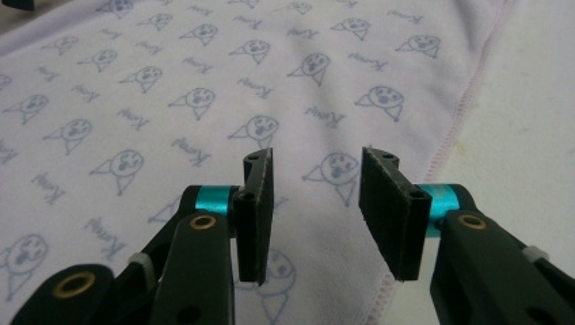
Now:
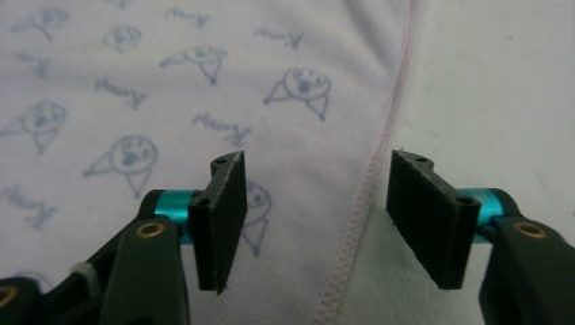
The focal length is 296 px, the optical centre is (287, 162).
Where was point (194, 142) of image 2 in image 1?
[351, 68]
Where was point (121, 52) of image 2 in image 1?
[293, 20]
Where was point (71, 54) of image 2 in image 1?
[259, 20]
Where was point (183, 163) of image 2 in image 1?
[345, 78]
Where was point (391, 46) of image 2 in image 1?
[487, 26]
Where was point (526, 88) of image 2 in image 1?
out of view
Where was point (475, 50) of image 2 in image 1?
[554, 31]
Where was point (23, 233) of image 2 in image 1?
[247, 104]
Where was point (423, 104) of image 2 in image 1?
[512, 59]
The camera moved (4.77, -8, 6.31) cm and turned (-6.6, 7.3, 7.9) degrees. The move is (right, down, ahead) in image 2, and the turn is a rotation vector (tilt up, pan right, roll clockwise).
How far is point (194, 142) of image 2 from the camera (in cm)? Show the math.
Same point in image 1: (351, 68)
Lens distortion: small
Corrected for the turn = (351, 68) rotated by (6.6, -7.3, -7.9) degrees = (298, 25)
Shift in y = 25 - 142 = -117 px
Pixels from centre = 25 - 162 = -137 px
Depth = (focal length * move down - pixels from centre * move ahead) / shift = (296 * (-8) - (-137) * 6.31) / (-117) = (-2368 - (-864.47)) / (-117) = -1503.53 / (-117) = 12.9 cm
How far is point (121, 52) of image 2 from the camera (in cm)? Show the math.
Same point in image 1: (293, 20)
Lens distortion: small
Corrected for the turn = (293, 20) rotated by (6.6, -7.3, -7.9) degrees = (231, -23)
Shift in x = 231 - 121 = 110 px
Pixels from centre = 231 - 287 = -56 px
Depth = (focal length * move right - pixels from centre * move ahead) / shift = (296 * 4.77 - (-56) * 6.31) / 110 = (1411.92 - (-353.36)) / 110 = 1765.28 / 110 = 16.0 cm
